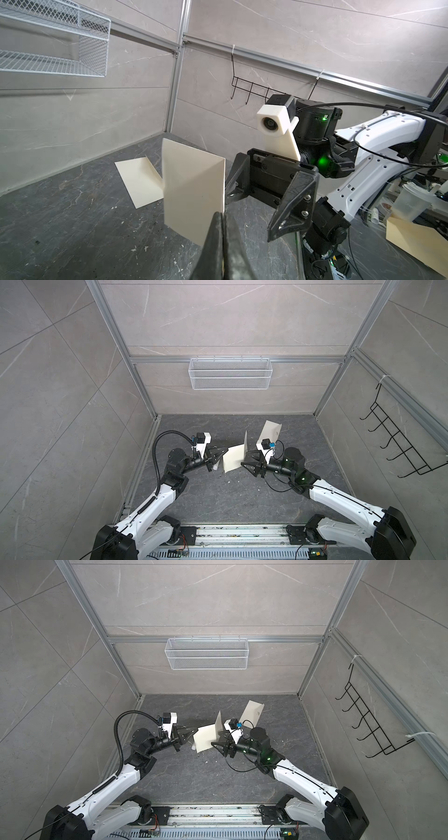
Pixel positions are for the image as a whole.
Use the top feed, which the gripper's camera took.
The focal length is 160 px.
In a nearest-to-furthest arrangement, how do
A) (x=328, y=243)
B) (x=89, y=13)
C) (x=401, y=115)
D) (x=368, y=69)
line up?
1. (x=401, y=115)
2. (x=89, y=13)
3. (x=328, y=243)
4. (x=368, y=69)

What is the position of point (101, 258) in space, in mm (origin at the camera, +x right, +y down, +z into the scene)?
(-245, 236, 314)

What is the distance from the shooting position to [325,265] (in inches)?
16.54

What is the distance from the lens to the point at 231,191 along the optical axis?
0.712 ft

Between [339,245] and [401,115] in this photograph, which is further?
[339,245]

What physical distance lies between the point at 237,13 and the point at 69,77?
643mm

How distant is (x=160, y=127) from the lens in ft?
2.88

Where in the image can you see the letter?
(194, 192)

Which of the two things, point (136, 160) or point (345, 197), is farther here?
point (136, 160)

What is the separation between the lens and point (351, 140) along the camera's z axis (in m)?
0.30

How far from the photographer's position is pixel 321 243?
0.43m

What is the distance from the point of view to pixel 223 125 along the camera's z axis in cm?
82.2

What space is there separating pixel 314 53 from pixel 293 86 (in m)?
0.14

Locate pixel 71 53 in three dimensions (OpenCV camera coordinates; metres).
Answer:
(-0.415, -0.201, 0.425)

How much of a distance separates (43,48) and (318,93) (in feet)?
2.83

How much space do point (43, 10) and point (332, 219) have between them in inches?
31.82

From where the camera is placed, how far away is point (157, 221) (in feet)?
1.35

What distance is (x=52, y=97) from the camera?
1.365 feet
